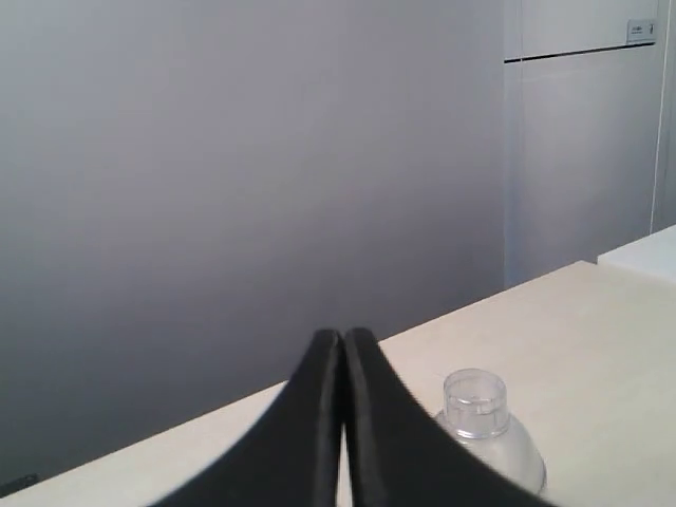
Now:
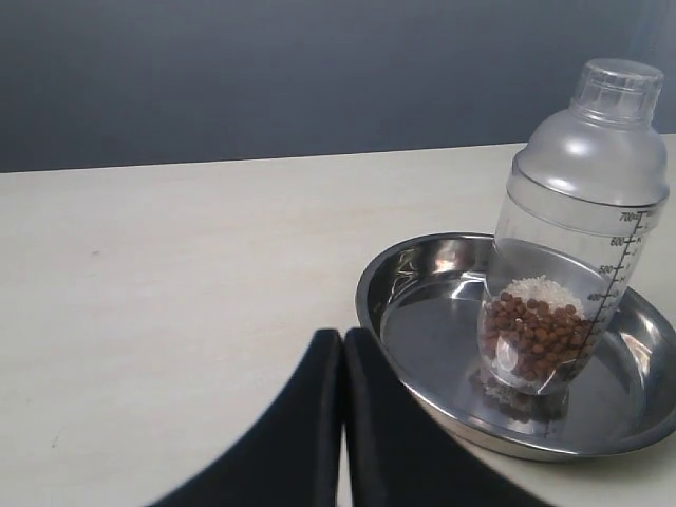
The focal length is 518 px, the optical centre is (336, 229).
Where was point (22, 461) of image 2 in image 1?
out of view
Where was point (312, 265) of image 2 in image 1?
out of view
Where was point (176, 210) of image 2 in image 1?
out of view
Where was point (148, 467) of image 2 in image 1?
out of view
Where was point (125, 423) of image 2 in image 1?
out of view
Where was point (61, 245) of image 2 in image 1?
out of view
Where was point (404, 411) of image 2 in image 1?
on the gripper
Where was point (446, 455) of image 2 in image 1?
on the gripper
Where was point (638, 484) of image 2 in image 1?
out of view
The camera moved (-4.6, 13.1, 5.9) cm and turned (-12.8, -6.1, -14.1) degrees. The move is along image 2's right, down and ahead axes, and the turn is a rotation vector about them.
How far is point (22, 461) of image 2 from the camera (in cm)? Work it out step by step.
Match in image 1: out of view, so can't triangulate
Depth ≈ 28.8 cm
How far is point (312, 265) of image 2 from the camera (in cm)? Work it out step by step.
Match in image 1: out of view, so can't triangulate
Depth ≈ 48.0 cm
